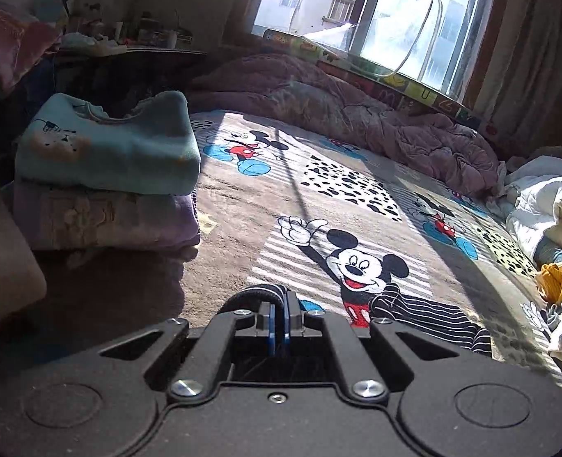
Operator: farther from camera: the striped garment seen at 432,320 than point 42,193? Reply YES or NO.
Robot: YES
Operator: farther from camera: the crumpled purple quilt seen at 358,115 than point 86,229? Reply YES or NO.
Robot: YES
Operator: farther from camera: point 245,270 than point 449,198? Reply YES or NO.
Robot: NO
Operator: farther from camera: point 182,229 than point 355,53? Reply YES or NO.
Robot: NO
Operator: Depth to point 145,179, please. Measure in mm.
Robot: 294 mm
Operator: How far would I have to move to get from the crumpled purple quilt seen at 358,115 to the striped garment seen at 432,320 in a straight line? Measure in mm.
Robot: 1227 mm
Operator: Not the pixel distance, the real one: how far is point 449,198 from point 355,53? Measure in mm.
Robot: 1005 mm
